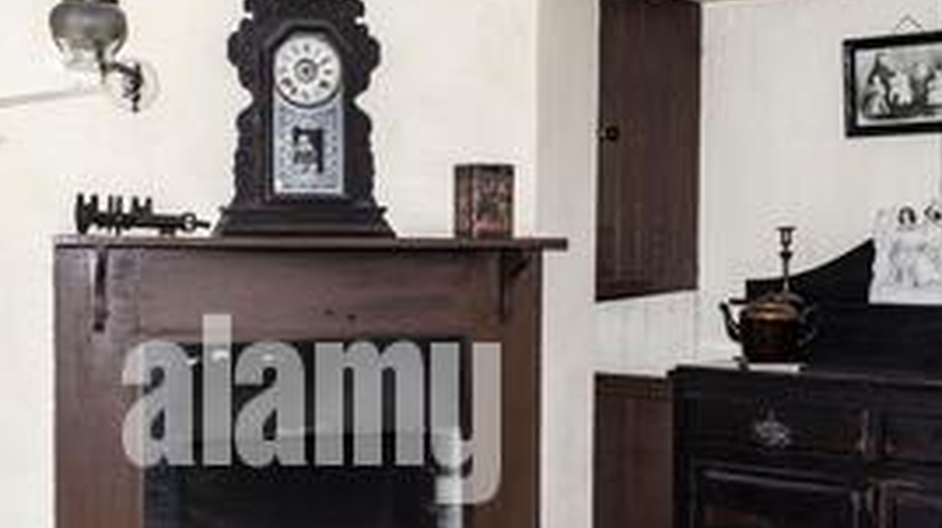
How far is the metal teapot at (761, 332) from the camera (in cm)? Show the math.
Edge pixels: (724, 327), (813, 327)
Real size ≈ 24.8 cm
Size in the image = 813 - 724 = 89 px
Focal length ≈ 1360 px
Distance = focal length * real size / size in the image = 1360 * 24.8 / 89 = 379.0 cm
